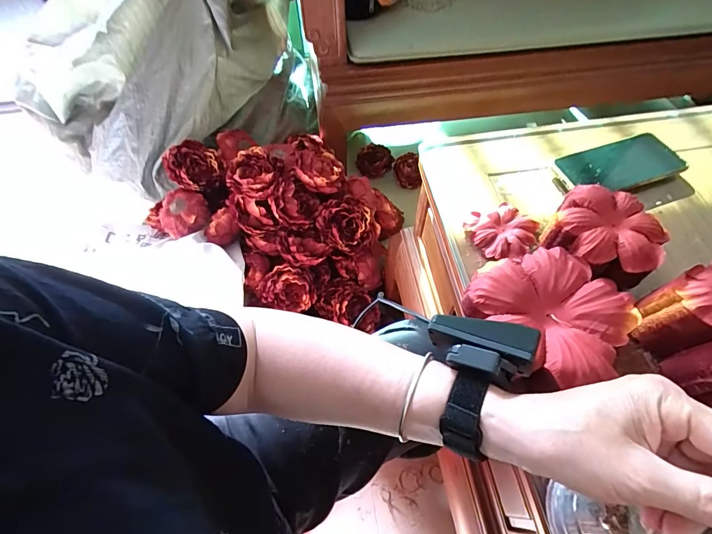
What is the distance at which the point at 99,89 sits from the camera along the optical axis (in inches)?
34.81

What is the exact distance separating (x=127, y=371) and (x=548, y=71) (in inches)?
39.47

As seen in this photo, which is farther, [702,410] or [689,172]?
[689,172]

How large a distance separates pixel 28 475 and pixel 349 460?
30.7cm

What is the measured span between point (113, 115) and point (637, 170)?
98.5 cm

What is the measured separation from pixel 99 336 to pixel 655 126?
0.69m

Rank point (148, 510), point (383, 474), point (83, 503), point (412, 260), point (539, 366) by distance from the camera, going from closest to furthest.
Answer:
point (83, 503) < point (148, 510) < point (539, 366) < point (412, 260) < point (383, 474)

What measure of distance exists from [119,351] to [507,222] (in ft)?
1.31

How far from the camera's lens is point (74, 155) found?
94.7 cm

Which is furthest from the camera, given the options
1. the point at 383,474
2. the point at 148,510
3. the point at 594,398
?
the point at 383,474

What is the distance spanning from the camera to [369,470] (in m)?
0.43

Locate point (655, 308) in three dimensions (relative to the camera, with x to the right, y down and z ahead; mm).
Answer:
(271, 37, 345)

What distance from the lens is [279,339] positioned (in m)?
0.30

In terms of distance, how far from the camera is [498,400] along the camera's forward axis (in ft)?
0.77

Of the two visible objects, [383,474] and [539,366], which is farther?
[383,474]

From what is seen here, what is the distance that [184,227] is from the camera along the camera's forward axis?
827 mm

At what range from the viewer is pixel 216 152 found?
85.2 cm

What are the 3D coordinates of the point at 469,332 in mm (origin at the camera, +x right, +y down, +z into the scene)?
(77, 44, 258)

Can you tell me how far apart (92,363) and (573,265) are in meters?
0.38

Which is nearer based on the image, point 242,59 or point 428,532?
point 428,532

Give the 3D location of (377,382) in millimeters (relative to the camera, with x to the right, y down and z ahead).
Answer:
(15, 80, 264)

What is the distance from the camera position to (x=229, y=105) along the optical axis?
897 mm

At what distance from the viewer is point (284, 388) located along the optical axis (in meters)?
0.29
